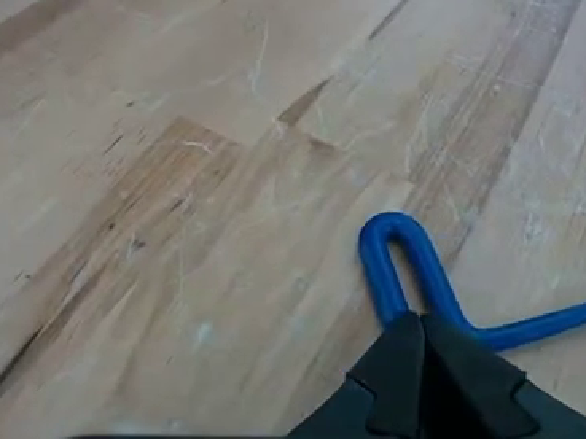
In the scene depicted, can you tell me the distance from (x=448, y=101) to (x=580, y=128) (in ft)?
0.099

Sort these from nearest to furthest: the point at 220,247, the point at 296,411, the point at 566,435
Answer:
the point at 566,435 → the point at 296,411 → the point at 220,247

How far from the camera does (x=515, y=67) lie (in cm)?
11.7

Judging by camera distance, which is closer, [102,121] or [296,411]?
[296,411]

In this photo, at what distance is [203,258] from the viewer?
0.108 m

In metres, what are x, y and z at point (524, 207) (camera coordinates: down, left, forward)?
(-0.003, -0.048, 0.103)

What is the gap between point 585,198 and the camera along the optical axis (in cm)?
10.1

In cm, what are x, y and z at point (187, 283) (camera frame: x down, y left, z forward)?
(1.3, 2.1, 10.7)

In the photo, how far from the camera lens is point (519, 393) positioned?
6.4 cm

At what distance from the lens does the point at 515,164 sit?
10.6 centimetres

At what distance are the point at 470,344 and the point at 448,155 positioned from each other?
43 mm

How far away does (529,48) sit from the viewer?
120 millimetres

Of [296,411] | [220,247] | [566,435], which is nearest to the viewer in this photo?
[566,435]

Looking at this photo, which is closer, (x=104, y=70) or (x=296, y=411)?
(x=296, y=411)

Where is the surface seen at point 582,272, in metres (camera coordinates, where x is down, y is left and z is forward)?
(0.010, -0.057, 0.094)

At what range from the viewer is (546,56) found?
11.8cm

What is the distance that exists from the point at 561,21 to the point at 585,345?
8.4 cm

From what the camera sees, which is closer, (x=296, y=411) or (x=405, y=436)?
(x=405, y=436)

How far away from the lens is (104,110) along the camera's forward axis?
114mm

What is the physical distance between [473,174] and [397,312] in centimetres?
3.5

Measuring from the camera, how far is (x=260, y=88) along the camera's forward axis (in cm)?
11.6

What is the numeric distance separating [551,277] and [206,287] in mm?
69
